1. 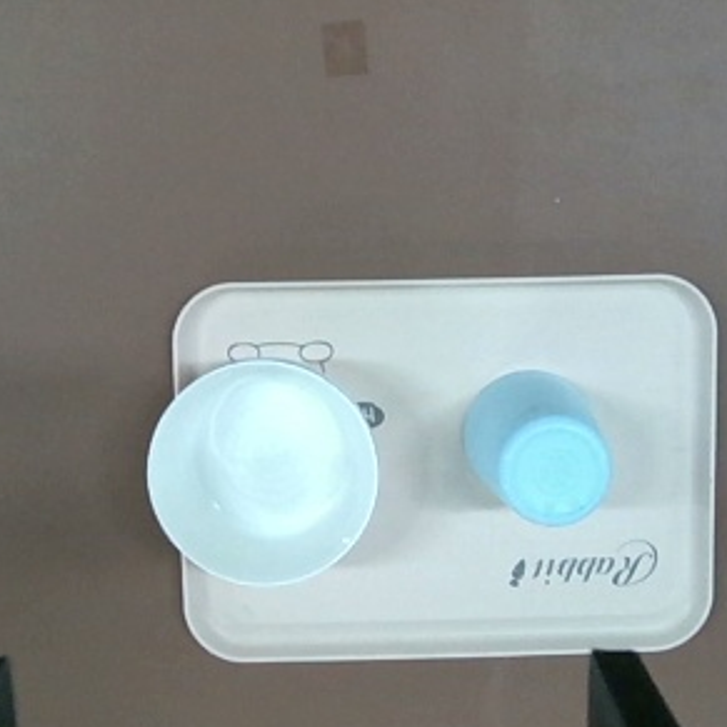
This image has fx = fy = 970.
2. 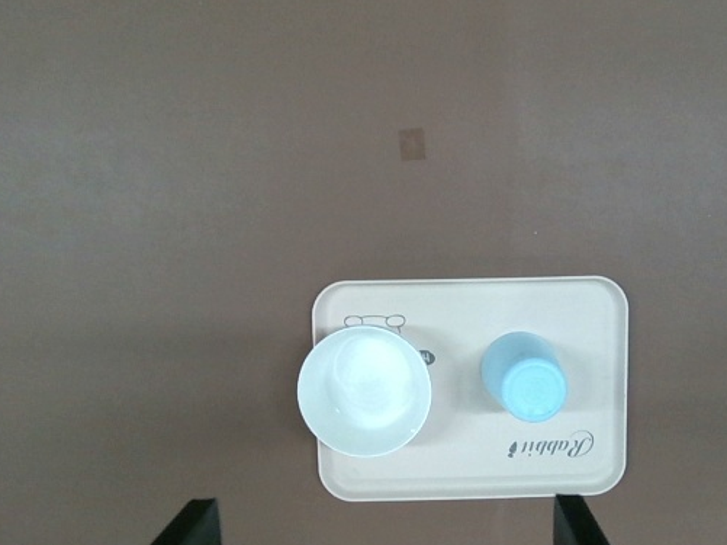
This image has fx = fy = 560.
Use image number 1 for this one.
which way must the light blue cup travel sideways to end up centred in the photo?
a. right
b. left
b
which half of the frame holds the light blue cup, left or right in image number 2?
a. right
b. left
a
